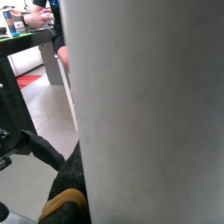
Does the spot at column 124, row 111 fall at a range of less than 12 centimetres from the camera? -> yes
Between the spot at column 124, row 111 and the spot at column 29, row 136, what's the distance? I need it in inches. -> about 10.1 inches
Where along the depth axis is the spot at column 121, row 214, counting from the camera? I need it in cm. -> about 6.3 centimetres
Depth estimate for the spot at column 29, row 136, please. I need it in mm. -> about 273 millimetres
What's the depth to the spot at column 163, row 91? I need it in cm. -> about 4.4 centimetres
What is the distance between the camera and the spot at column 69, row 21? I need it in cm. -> about 5.0 centimetres
